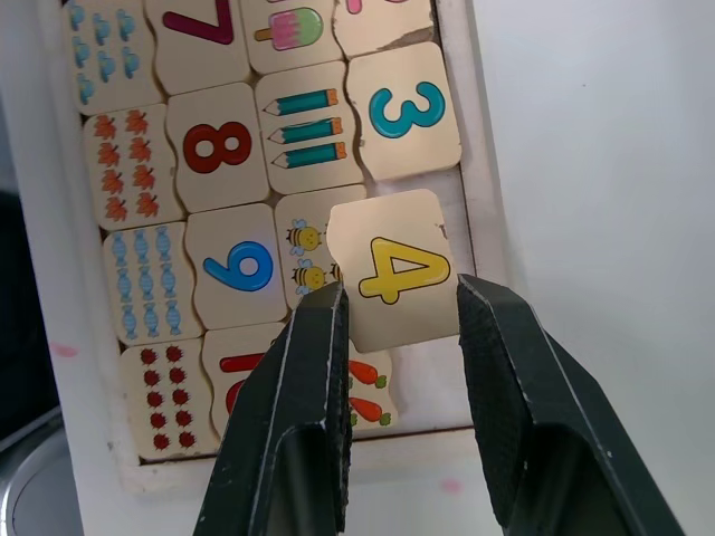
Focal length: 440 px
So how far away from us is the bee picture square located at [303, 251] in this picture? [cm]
13 cm
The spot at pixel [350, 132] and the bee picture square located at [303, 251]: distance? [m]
0.04 m
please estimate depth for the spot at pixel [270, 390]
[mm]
66 mm
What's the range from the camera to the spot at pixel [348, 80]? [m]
0.12 m
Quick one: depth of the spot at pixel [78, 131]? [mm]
136 mm
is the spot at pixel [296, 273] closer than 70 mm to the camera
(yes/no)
no
